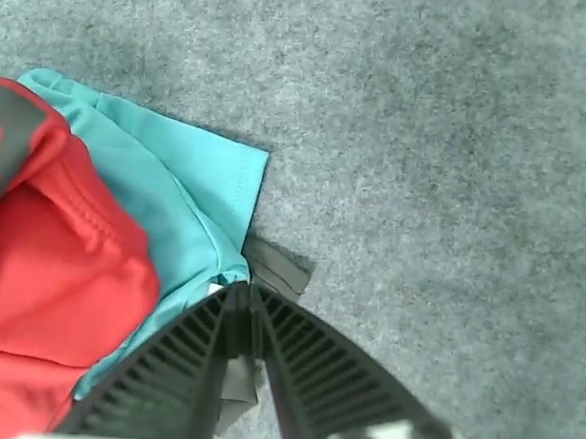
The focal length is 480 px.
depth to the teal shirt at x=178, y=186	0.229 metres
the dark grey cloth at x=279, y=268 depth estimate	0.242 metres
camera depth of the spot at pixel x=293, y=50	0.237 metres
the spot at pixel x=84, y=251 depth value	0.176 metres
depth reading for the red shirt at x=41, y=288	0.167 metres
